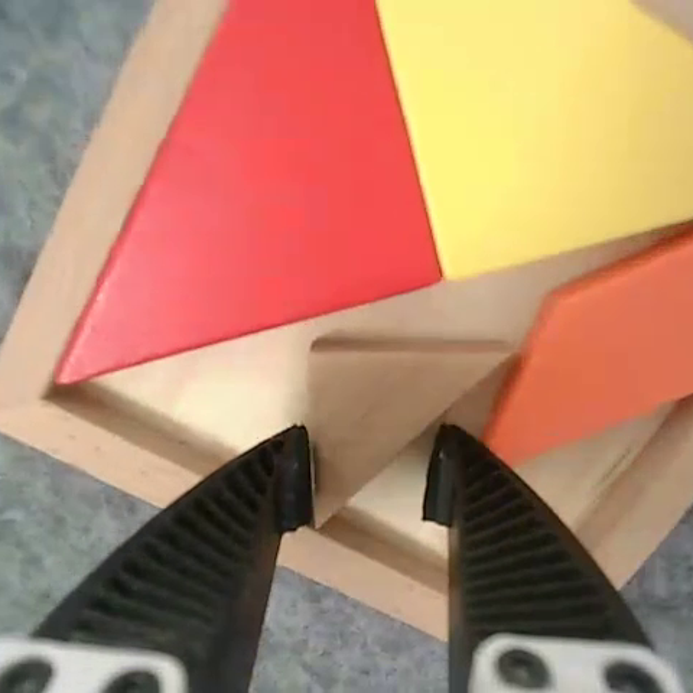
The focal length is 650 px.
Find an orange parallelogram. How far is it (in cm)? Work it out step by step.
Position in the image: (661, 325)
Edge pixels: (625, 258), (681, 398)
Apparent span = √((681 − 625)² + (398 − 258)²) = 151 px
Real span ≈ 2.6 cm
Depth = focal length × real span / apparent span = 650 × 2.6 / 151 = 11.2 cm
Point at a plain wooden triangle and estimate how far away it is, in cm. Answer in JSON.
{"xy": [378, 391], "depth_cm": 11.3}
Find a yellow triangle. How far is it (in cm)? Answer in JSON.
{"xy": [568, 116], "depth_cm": 10.1}
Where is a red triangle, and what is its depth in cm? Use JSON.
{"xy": [270, 186], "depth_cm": 10.4}
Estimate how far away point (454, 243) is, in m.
0.106
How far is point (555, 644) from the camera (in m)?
0.074
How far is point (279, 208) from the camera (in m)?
0.105
